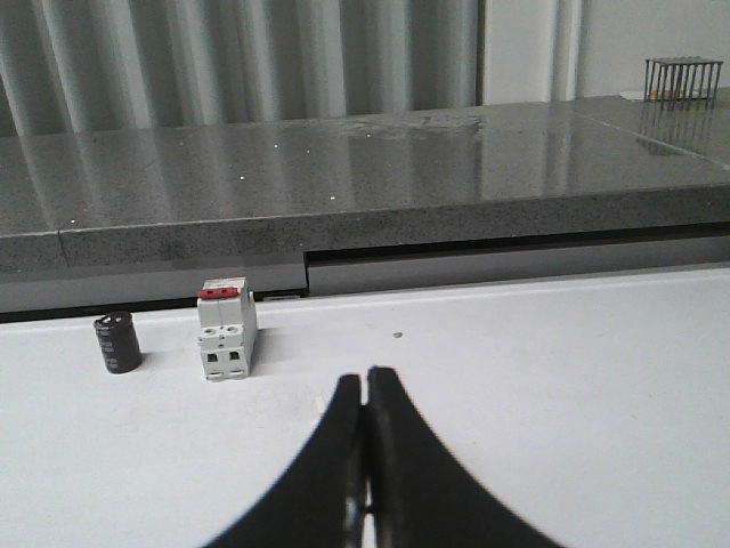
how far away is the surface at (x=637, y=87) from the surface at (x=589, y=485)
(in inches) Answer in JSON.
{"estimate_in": 38.2}
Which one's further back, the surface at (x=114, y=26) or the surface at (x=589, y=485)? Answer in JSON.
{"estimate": "surface at (x=114, y=26)"}
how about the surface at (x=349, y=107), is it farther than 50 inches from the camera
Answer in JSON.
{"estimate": false}
